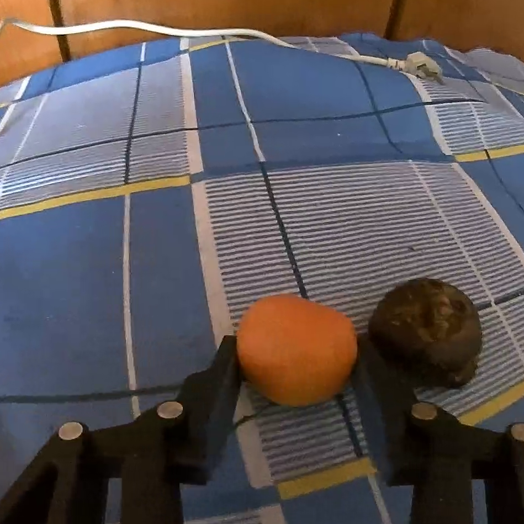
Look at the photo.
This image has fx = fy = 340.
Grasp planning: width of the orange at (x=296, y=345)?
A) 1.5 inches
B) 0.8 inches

A) 1.5 inches

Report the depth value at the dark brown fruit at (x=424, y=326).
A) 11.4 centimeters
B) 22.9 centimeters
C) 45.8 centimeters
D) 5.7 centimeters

A) 11.4 centimeters

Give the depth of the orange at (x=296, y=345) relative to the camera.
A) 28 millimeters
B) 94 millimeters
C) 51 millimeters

B) 94 millimeters

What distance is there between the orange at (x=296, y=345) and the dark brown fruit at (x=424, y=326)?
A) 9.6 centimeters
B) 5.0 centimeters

B) 5.0 centimeters

